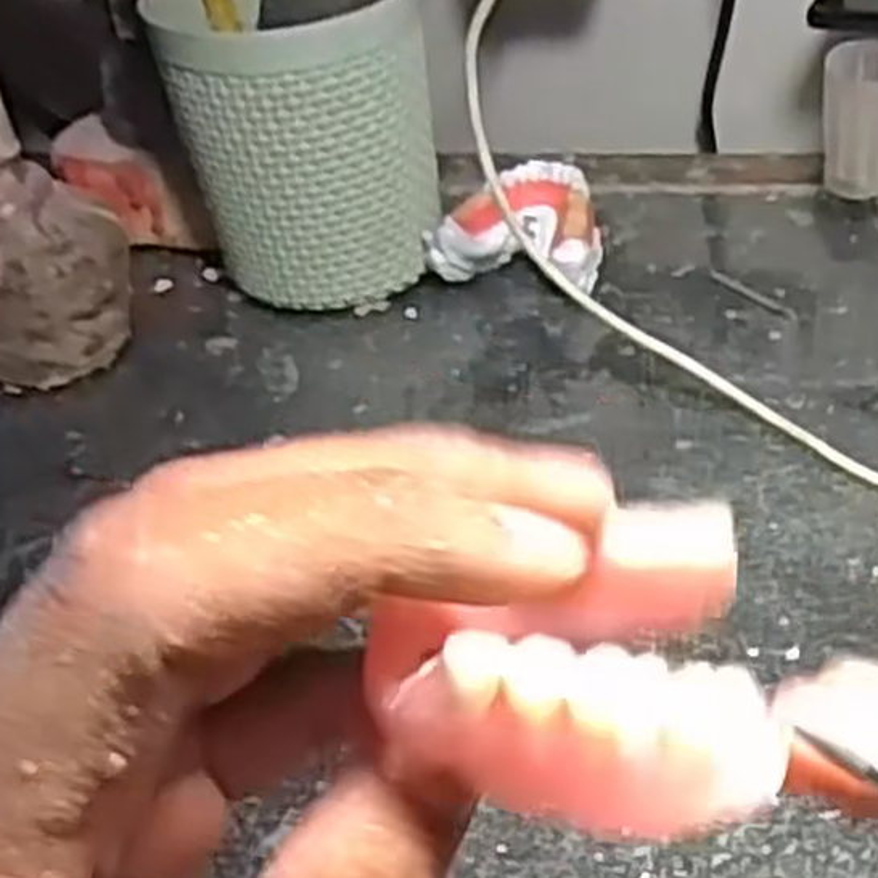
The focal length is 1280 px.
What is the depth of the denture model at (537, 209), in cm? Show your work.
Endpoints: (426, 238), (602, 238)
True span ≈ 6.9 cm
Span in the image = 602 - 426 = 176 px
Distance = focal length · true span / span in the image = 1280 · 6.9 / 176 = 50.2 cm
